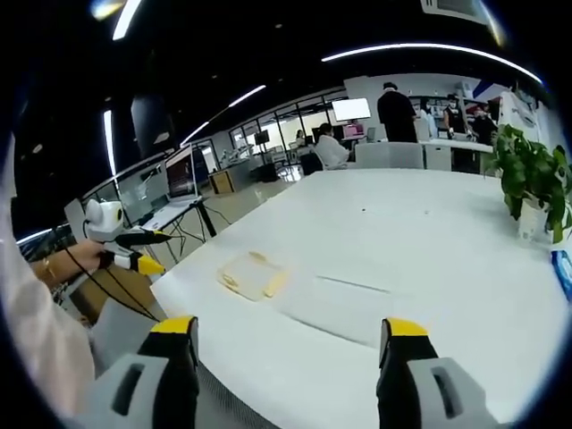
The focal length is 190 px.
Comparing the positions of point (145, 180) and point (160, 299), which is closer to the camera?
point (160, 299)

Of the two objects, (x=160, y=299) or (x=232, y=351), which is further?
(x=160, y=299)

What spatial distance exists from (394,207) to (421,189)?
8.33 inches

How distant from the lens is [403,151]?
88.3 cm

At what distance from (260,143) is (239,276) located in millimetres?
4475

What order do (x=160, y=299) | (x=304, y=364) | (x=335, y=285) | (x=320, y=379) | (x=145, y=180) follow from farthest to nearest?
1. (x=145, y=180)
2. (x=160, y=299)
3. (x=335, y=285)
4. (x=304, y=364)
5. (x=320, y=379)

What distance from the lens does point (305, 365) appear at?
212 millimetres

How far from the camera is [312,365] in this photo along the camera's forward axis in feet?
0.687

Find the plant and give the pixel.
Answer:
[534, 178]

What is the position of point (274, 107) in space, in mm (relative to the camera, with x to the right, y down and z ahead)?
(-364, -3398, 4486)

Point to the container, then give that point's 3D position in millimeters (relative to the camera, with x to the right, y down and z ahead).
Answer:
(252, 275), at (-83, 110, 429)

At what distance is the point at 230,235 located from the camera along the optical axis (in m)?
0.673

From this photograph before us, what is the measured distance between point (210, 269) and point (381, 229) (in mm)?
484

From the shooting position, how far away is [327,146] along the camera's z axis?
2.172m

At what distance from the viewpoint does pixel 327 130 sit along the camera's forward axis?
2320 mm

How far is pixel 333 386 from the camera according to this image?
0.173 meters

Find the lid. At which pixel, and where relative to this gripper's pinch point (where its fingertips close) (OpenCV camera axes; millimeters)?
(276, 283), offset (-35, 60, 258)

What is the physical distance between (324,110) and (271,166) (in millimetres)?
2125

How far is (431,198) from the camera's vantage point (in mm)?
514

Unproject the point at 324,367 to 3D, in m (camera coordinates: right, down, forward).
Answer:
(0.050, 0.189, 0.202)
